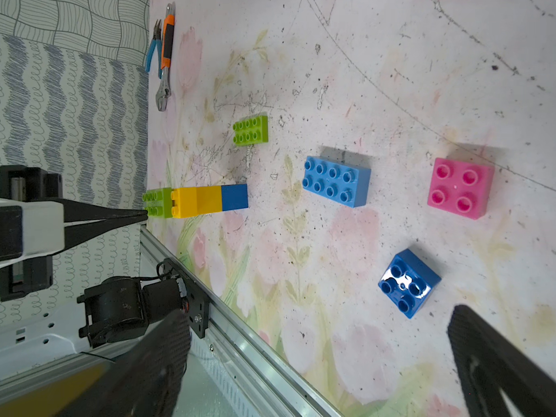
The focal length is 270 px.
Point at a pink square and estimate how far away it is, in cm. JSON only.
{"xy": [461, 183], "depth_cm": 17.4}
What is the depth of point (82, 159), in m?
0.635
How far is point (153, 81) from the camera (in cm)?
65.9
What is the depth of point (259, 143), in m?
0.355
